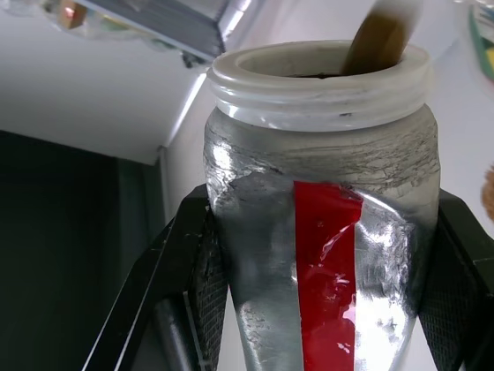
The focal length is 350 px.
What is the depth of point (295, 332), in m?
0.07
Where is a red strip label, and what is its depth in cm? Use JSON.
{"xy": [328, 209], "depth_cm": 6.0}
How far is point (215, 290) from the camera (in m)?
0.07
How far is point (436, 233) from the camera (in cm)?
7.2
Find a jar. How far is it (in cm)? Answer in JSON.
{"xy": [322, 159], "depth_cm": 5.8}
